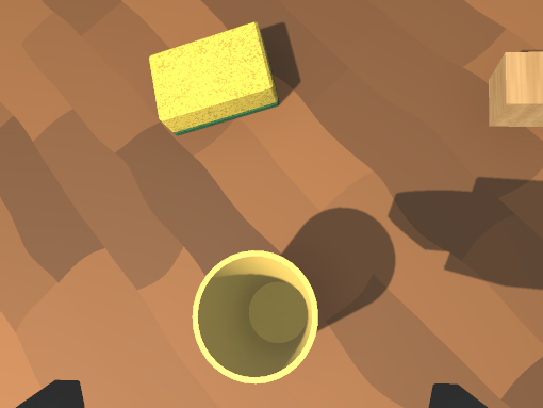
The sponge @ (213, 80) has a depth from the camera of 310 millimetres.
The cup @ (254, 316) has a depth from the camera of 295 millimetres.
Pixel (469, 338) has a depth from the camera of 271 millimetres.
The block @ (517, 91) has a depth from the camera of 265 millimetres.
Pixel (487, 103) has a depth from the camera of 302 millimetres.
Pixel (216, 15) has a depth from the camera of 361 millimetres.
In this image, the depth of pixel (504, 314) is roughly 271 millimetres.
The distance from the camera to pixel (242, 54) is 311 millimetres.
